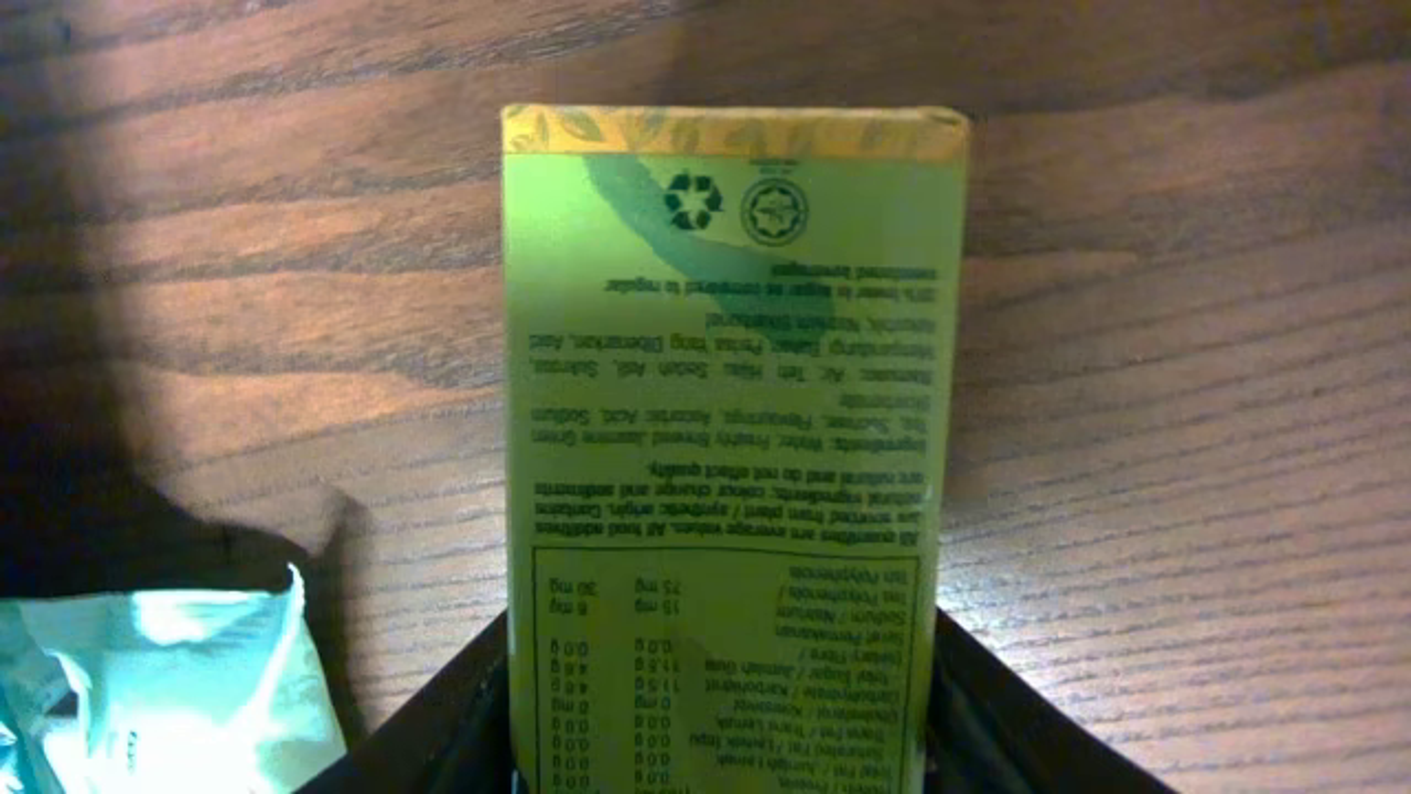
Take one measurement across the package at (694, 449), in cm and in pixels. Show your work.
True span ≈ 3.9 cm
Opposite edges: (510, 449), (944, 449)
Span in the image = 944 - 510 = 434 px
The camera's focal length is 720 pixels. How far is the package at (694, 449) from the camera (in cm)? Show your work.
Distance = focal length * true span / span in the image = 720 * 3.9 / 434 = 6.5 cm
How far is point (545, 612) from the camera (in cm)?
6.7
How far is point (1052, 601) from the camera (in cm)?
11.6
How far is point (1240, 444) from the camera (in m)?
0.108
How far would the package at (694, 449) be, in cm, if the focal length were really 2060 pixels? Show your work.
Distance = focal length * true span / span in the image = 2060 * 3.9 / 434 = 18.5 cm
